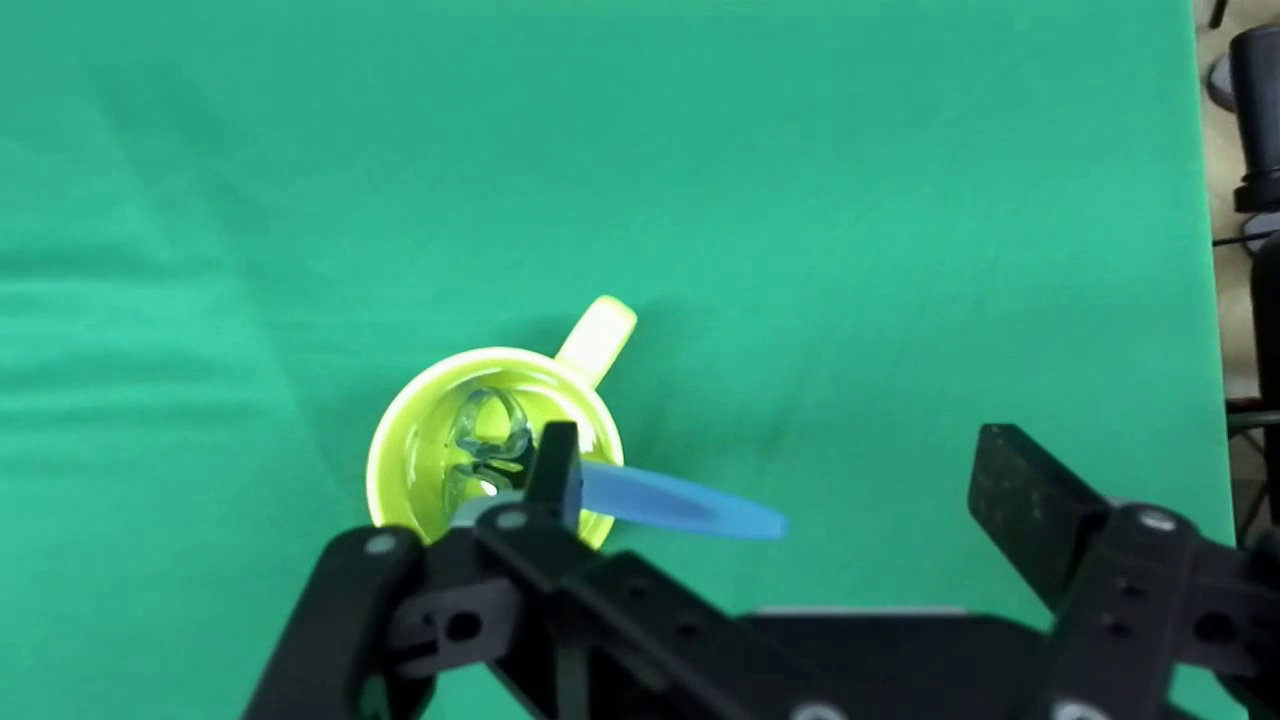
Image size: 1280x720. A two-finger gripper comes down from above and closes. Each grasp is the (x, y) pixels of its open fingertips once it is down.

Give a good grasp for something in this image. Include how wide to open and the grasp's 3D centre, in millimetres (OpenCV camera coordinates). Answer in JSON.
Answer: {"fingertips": [[673, 567], [685, 443]], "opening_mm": 36, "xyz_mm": [10, 42, 215]}

